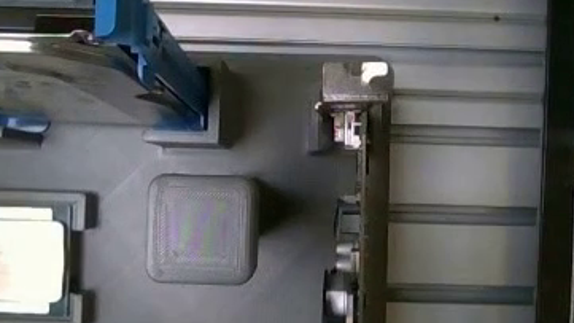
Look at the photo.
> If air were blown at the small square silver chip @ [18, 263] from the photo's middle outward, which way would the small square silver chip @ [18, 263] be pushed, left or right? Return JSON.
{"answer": "left"}
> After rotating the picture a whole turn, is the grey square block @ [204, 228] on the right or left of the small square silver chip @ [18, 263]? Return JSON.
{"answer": "right"}
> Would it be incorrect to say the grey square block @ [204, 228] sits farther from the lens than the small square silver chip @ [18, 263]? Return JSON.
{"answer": "yes"}
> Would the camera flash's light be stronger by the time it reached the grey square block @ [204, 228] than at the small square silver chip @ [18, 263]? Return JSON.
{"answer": "yes"}
